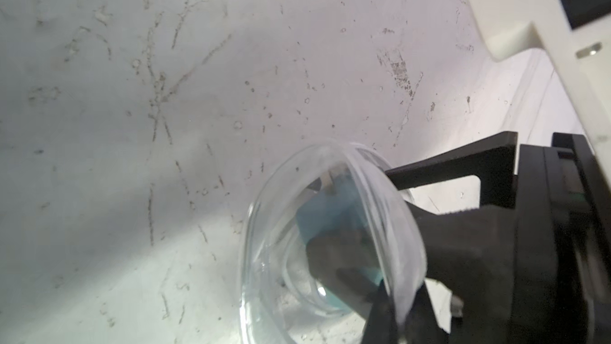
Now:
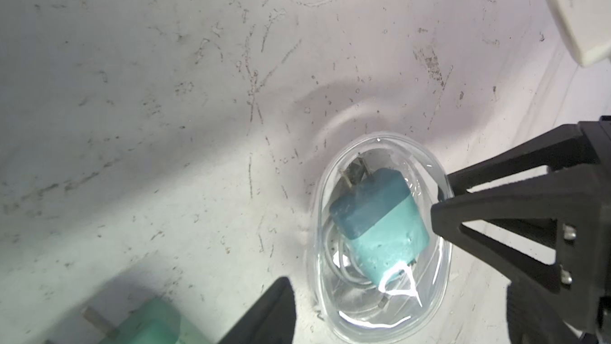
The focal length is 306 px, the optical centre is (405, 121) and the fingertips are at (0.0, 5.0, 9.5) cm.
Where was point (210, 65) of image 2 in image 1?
[90, 64]
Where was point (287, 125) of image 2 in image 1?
[208, 146]
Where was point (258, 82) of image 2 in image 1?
[167, 89]
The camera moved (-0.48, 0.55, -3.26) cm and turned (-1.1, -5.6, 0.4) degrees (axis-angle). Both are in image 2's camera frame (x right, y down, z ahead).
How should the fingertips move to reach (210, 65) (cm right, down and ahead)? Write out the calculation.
Match in image 1: (90, 64)
Lens distortion: small
With the camera's turn undone = (90, 64) rotated by (1.1, 5.6, -0.4) degrees = (145, 65)
Parallax in x = 145 − 210 = -65 px
Pixels from centre = 145 − 405 = -260 px
Depth = (focal length × move right − pixels from centre × move ahead) ÷ parallax = (306 × (-0.48) − (-260) × (-3.26)) ÷ (-65) = (-146.88 − 847.6) ÷ (-65) = -994.48 ÷ (-65) = 15.3 cm
Right of the camera ≈ -9.7 cm
Down from the camera ≈ -2.6 cm
From the fingertips = (right, down, depth) − fingertips = (-9.7, -2.6, 15.3) − (0.0, 5.0, 9.5) = (-9.7, -7.6, 5.8) cm
Between the fingers? no
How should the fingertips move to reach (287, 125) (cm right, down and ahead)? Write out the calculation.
Match in image 1: (208, 146)
Lens distortion: small
With the camera's turn undone = (208, 146) rotated by (1.1, 5.6, -0.4) degrees = (248, 140)
Parallax in x = 248 − 287 = -39 px
Pixels from centre = 248 − 405 = -157 px
Depth = (focal length × move right − pixels from centre × move ahead) ÷ parallax = (306 × (-0.48) − (-157) × (-3.26)) ÷ (-39) = (-146.88 − 511.82) ÷ (-39) = -658.7 ÷ (-39) = 16.9 cm
Right of the camera = (x − centre x) × depth ÷ focal length = (287 − 405) × 16.9 ÷ 306 = -6.5 cm
Down from the camera = (y − centre y) × depth ÷ focal length = (125 − 121) × 16.9 ÷ 306 = 0.2 cm
From the fingertips = (right, down, depth) − fingertips = (-6.5, 0.2, 16.9) − (0.0, 5.0, 9.5) = (-6.5, -4.8, 7.4) cm
Between the fingers? no
